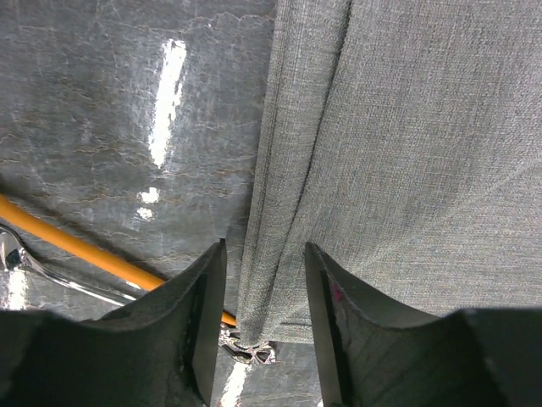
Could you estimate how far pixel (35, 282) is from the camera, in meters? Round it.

Around 0.17 meters.

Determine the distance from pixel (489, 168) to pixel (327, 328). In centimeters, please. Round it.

Straight line: 10 centimeters.

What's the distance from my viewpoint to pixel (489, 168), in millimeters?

Looks like 134 millimeters.

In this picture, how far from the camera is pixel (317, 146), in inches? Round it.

I'd say 5 inches.

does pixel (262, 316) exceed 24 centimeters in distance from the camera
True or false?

false

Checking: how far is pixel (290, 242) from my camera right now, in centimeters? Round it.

I'd say 15 centimeters.

